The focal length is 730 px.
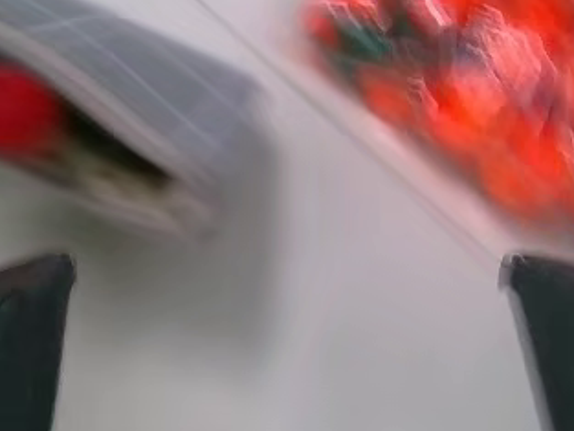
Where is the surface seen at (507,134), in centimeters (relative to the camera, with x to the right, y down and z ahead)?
(8.7, -3.2, 29.8)

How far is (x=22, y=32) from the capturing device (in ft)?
0.491

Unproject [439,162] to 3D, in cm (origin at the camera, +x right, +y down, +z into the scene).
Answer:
(6.4, -2.2, 31.6)

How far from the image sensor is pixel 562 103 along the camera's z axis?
0.301m

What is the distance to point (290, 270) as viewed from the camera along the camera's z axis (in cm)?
24.5

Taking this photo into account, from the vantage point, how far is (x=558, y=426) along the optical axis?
0.307 feet

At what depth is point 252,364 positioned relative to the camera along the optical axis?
0.686ft

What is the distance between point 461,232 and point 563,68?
0.077m

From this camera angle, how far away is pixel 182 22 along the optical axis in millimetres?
318

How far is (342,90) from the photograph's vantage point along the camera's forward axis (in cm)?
33.2

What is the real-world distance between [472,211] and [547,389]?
22.3 cm

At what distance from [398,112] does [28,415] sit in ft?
0.849

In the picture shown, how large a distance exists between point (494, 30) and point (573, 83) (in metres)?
0.038

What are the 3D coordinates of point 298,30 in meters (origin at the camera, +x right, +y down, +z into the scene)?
(0.005, -0.090, 0.355)

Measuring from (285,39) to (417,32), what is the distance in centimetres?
6.6

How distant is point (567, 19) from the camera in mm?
309

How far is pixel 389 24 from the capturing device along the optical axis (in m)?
0.314
